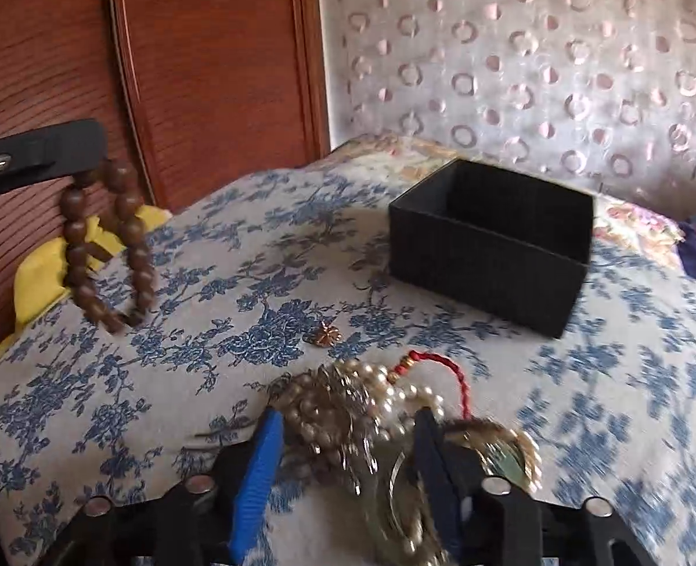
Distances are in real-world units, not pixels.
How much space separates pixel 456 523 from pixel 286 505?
0.320ft

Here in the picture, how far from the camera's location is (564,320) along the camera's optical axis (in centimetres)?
18.4

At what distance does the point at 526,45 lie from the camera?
4.625 feet

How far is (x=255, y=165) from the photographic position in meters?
1.143

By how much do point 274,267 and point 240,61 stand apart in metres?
0.991

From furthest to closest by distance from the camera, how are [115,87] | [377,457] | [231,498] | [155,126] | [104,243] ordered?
[155,126] → [115,87] → [104,243] → [377,457] → [231,498]

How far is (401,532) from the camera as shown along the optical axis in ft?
0.354

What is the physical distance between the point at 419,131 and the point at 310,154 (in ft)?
3.169

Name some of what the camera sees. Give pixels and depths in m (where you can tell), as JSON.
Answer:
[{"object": "bracelet", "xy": [108, 243]}, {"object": "red cord", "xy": [464, 388]}, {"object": "green jade dish", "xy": [407, 511], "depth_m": 0.118}, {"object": "hair comb", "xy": [349, 413], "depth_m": 0.149}]

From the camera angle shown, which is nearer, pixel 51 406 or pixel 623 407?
pixel 623 407

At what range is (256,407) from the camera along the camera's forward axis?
0.175 metres

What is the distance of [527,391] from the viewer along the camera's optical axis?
0.169 m

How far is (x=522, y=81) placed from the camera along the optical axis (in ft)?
5.064

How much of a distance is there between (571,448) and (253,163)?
1.189 metres

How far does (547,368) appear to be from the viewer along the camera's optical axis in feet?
0.588

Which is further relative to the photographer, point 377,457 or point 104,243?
point 104,243

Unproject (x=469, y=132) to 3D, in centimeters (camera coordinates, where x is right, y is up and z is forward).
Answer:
(70.1, 89.4, 188.1)

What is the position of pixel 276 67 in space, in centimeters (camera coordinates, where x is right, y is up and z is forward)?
(-24.5, 76.0, 107.1)
